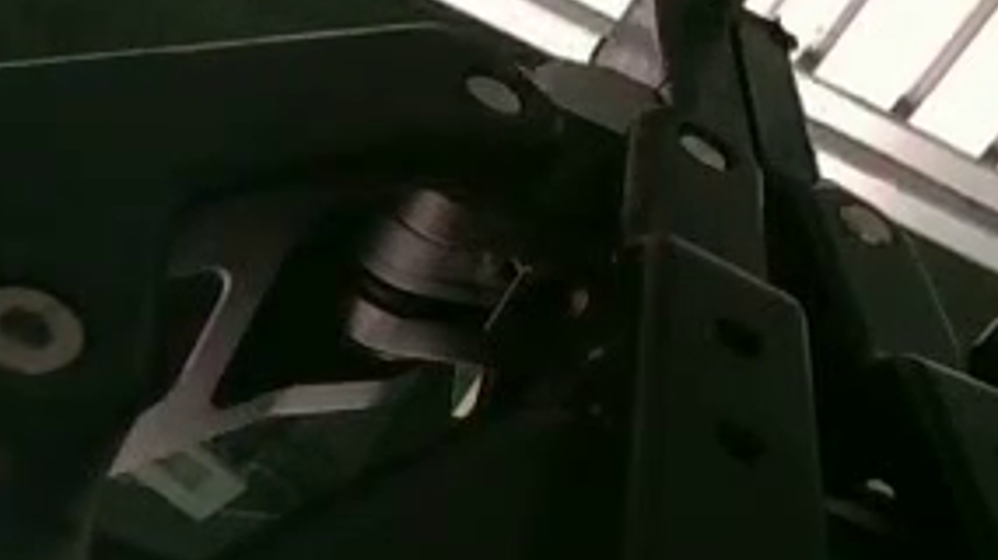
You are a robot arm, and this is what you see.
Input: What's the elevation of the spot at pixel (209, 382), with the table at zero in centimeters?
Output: 34.0
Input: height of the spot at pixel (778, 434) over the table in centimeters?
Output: 35.0
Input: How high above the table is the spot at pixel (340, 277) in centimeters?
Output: 32.7
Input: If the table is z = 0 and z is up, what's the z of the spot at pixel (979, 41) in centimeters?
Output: 0.0
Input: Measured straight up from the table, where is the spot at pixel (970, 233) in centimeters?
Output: 0.0
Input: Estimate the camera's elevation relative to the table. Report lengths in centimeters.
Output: 41.5
